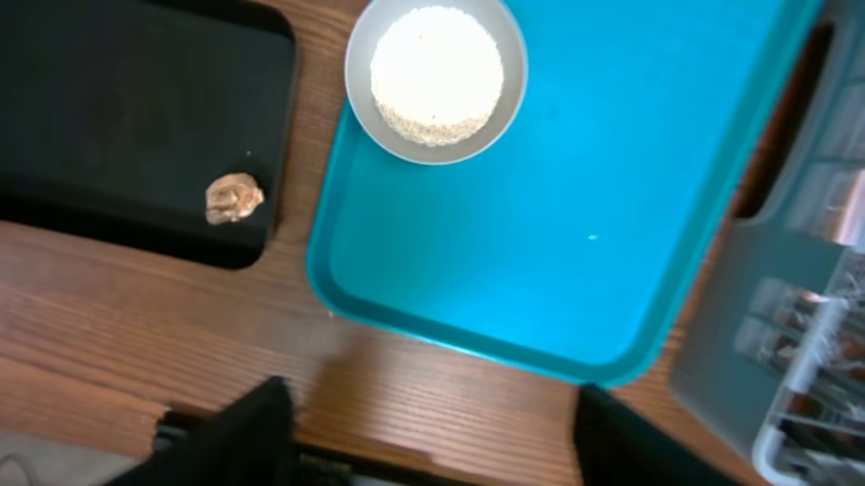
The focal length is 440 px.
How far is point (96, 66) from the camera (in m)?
0.331
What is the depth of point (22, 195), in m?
0.352
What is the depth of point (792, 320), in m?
0.289
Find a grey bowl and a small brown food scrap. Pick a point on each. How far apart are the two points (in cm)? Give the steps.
Grey bowl: at (496, 26), depth: about 29.9 cm
Small brown food scrap: at (235, 195), depth: about 33.7 cm
Difference across the image: about 22.5 cm
Depth difference = 33.7 - 29.9 = 3.8 cm
Total distance = sqrt(difference across the image^2 + depth difference^2) = sqrt(22.5^2 + 3.8^2) = 22.8 cm
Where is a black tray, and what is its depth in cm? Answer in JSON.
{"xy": [149, 83], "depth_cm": 33.3}
